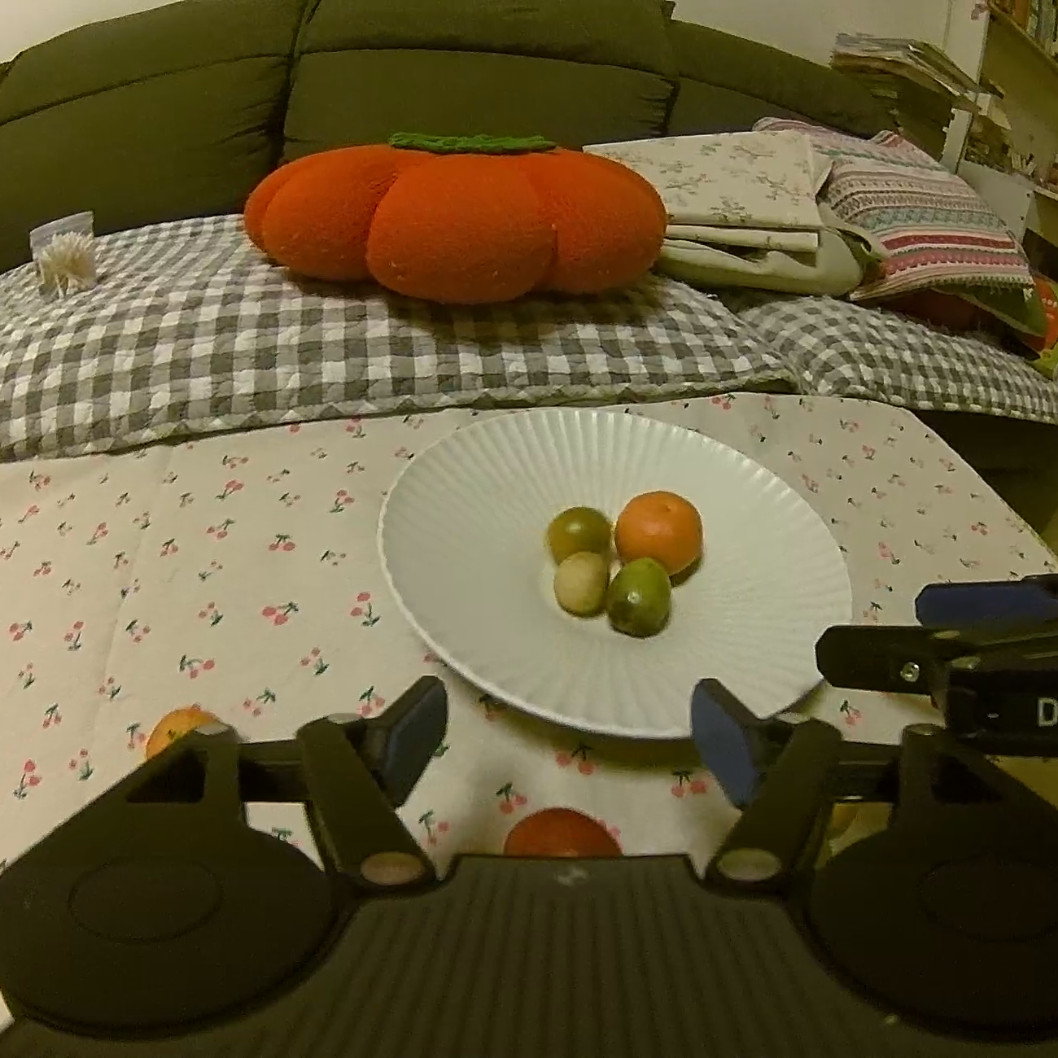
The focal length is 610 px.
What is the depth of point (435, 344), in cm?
38.9
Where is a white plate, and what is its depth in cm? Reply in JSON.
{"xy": [466, 512], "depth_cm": 28.3}
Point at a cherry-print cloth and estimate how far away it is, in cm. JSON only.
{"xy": [100, 592], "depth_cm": 23.7}
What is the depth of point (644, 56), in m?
0.708
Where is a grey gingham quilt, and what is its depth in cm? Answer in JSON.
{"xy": [191, 336], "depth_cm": 33.6}
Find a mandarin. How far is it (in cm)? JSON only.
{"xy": [661, 526], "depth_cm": 27.7}
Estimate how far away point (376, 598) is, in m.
0.262
